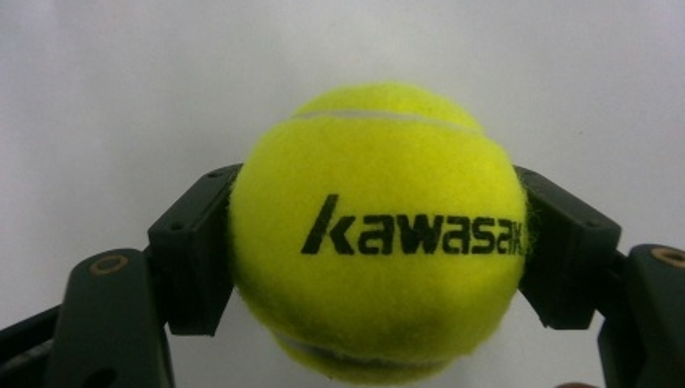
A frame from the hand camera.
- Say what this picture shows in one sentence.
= A yellow tennis ball with black lettering sits between two dark gripper fingers against a plain pale background.
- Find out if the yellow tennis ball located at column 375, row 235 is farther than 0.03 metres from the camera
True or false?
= True
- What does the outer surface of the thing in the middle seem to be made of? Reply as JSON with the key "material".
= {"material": "felt"}
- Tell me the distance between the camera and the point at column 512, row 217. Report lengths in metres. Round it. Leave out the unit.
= 0.07
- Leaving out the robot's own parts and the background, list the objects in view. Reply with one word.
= Ball
